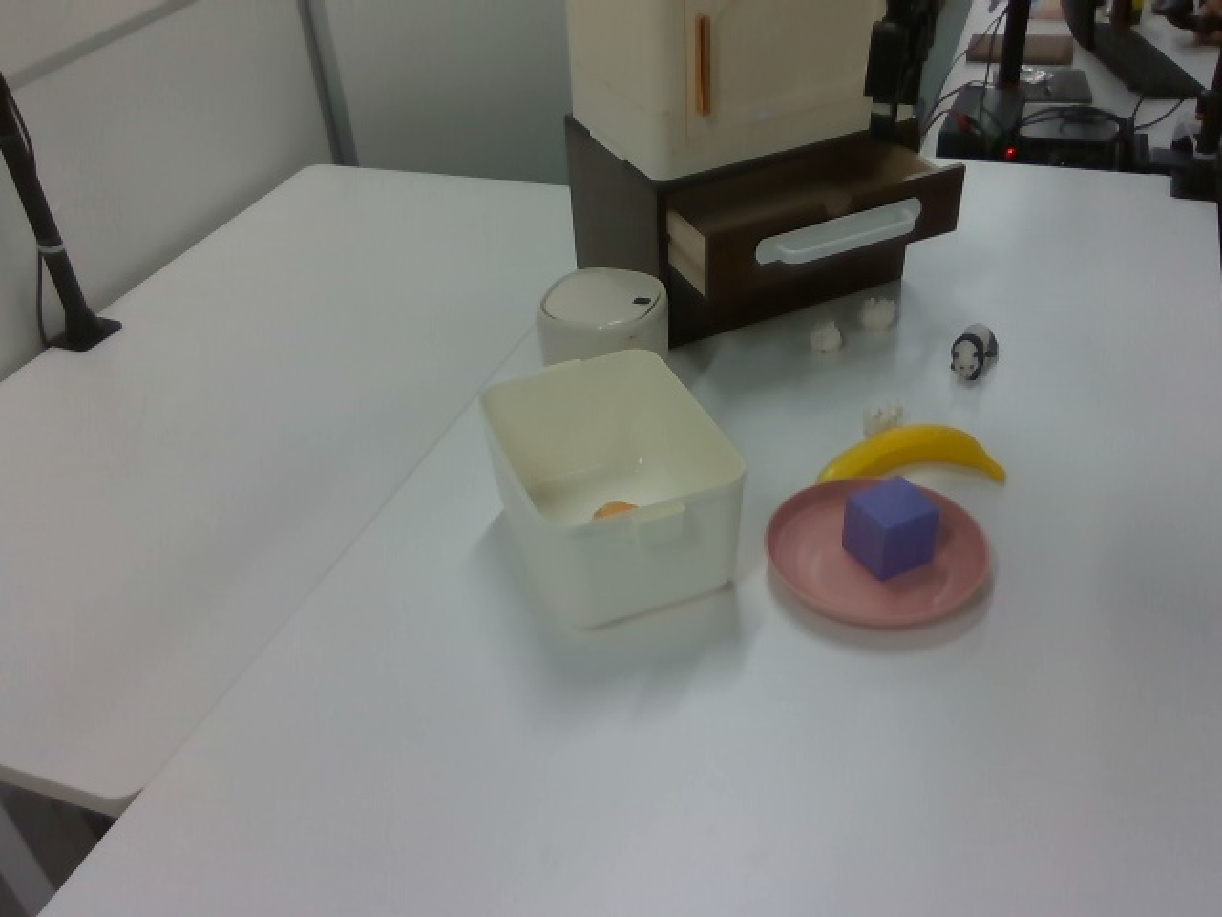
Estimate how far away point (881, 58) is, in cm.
95.3
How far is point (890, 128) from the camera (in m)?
1.006
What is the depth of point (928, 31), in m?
1.007
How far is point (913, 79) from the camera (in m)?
1.066
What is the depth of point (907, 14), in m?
0.958
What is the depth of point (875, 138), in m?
1.016
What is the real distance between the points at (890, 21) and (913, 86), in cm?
11.8
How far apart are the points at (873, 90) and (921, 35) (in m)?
0.064
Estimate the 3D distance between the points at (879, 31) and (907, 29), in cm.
3.4
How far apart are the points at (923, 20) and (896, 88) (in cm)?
8.1
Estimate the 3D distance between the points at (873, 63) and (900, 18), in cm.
4.5
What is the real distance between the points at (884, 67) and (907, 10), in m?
0.051
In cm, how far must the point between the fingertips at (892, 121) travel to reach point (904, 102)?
4.4
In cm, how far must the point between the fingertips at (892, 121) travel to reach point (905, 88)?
4.6
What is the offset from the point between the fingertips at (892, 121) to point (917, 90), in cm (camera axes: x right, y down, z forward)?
2.7, -3.4, 1.9
